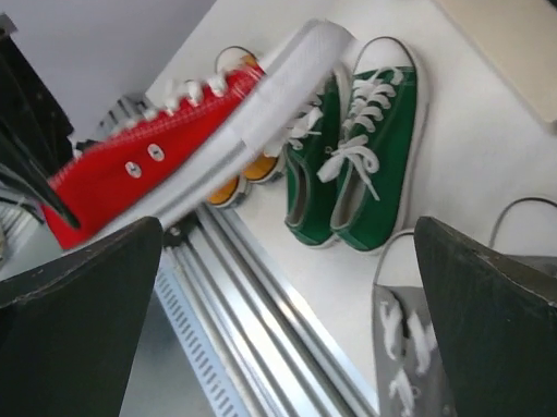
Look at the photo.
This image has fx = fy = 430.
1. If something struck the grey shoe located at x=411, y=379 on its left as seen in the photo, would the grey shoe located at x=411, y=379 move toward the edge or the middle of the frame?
The edge.
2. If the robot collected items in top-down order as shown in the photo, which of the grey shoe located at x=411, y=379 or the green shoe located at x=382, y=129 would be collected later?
The grey shoe.
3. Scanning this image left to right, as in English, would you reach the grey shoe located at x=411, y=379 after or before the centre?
After.
